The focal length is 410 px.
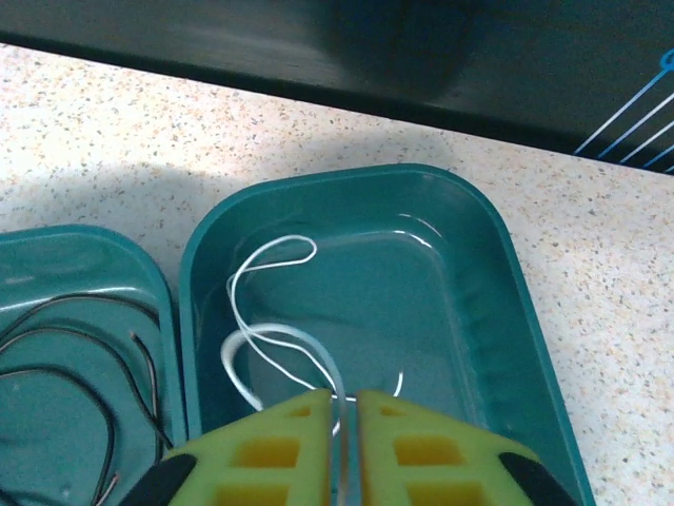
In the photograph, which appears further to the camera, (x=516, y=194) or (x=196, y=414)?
(x=516, y=194)

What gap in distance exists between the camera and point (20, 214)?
263mm

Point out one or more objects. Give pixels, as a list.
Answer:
- white cable (272, 330)

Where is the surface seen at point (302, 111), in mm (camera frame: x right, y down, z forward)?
(-26, -106, 300)

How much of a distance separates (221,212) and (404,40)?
15.2cm

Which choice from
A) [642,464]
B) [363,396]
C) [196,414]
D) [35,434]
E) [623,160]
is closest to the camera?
[363,396]

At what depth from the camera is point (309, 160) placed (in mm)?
288

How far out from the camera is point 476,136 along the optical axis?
0.315 meters

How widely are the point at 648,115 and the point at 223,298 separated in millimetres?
295

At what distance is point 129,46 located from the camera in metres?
0.289

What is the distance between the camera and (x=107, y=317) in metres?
0.244

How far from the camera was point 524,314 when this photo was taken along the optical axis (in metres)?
0.198

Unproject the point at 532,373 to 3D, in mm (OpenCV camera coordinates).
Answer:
(94, 56, 198)

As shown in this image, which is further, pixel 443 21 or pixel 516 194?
pixel 516 194

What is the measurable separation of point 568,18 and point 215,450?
259mm

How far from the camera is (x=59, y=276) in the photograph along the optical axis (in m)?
0.235

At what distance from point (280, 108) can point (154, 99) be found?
0.091 meters

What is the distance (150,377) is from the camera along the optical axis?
23.5 centimetres
